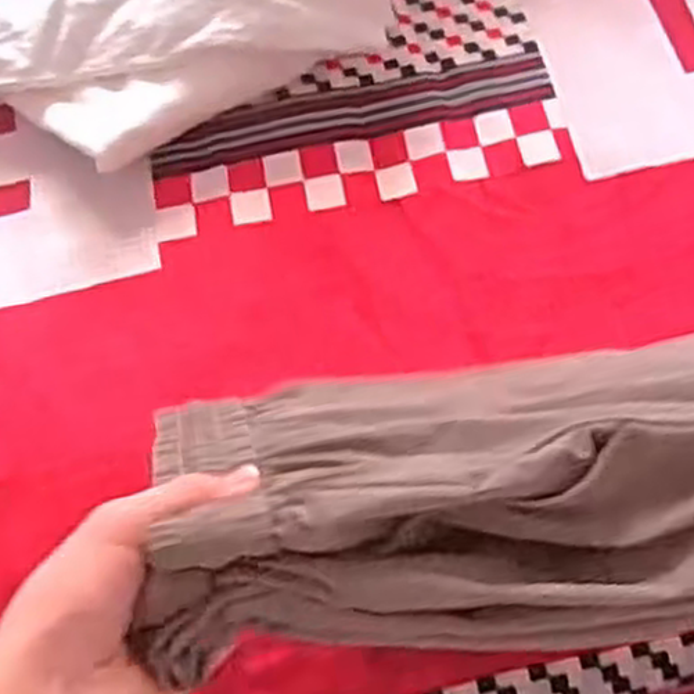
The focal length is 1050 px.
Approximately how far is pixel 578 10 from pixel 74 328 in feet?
1.491

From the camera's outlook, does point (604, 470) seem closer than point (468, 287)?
Yes

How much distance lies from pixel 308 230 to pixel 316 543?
352mm

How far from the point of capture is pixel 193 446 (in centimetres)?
47.9

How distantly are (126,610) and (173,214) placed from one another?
364 mm

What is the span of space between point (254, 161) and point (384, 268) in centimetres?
12.2

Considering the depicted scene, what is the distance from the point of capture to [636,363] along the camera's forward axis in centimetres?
52.9

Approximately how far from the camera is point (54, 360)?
0.662 meters

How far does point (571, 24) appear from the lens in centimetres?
79.3

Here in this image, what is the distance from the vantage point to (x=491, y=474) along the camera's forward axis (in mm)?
393

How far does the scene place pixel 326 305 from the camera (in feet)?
2.270

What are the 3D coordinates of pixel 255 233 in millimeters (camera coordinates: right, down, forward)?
(-63, -79, 711)

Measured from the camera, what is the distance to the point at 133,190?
719 mm

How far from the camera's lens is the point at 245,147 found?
73.3 centimetres

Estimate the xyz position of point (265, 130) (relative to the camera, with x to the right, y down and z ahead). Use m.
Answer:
(-0.059, -0.156, 0.739)

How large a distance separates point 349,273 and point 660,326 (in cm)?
20.4

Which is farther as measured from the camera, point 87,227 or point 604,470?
point 87,227

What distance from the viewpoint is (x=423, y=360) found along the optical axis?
674 mm

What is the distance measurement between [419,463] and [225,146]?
1.293 feet

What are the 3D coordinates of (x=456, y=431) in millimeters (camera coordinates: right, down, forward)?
(47, 36, 463)
